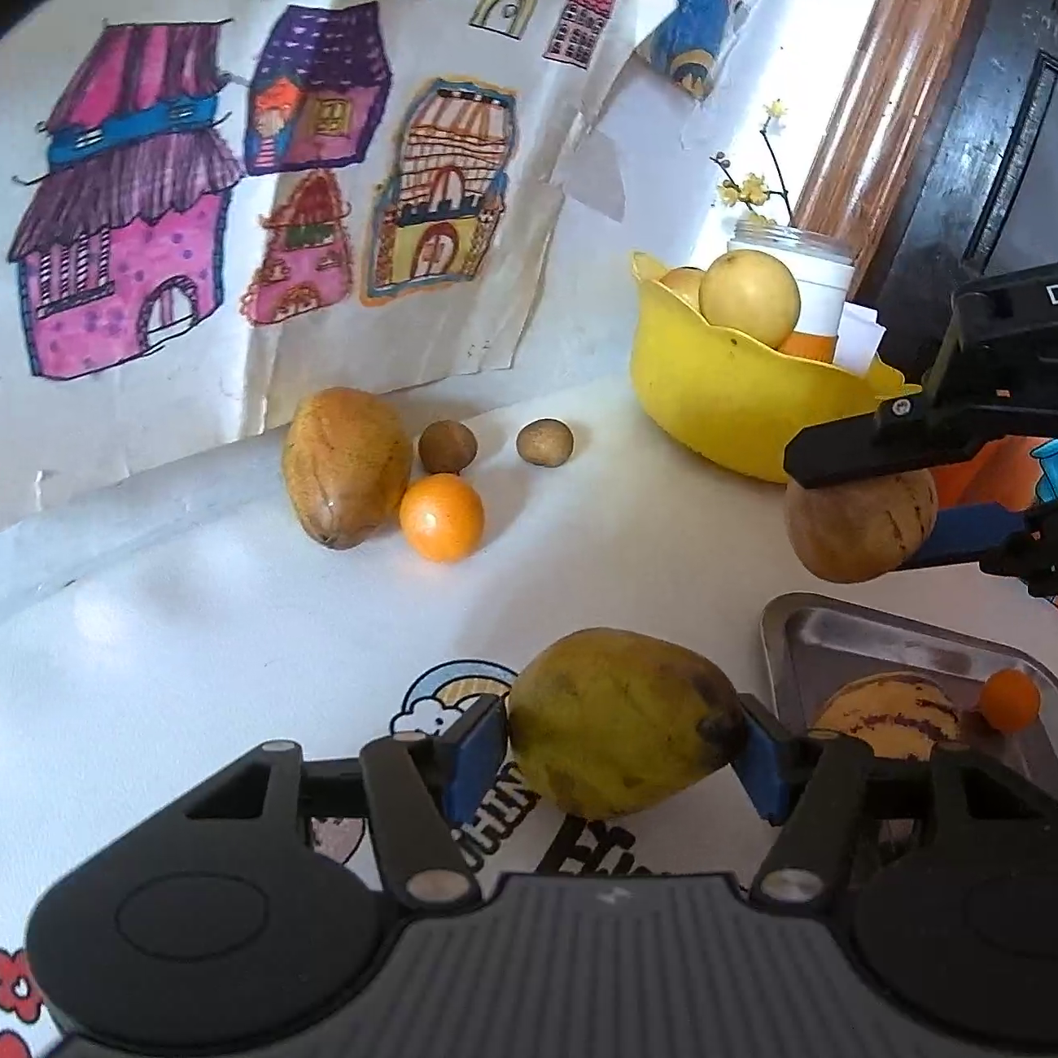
**Point to a small orange, then give the depth in centimetres.**
(1011,701), 24.0 cm

**How much distance separates the camera from the white tabletop seen at (203,619)? Measure in centimetres. Digits only.**
16.8

**Point to a brown oval fruit, then give the depth in centimetres.**
(346,465), 20.0 cm

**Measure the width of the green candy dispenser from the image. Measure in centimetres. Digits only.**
no green candy dispenser in this image

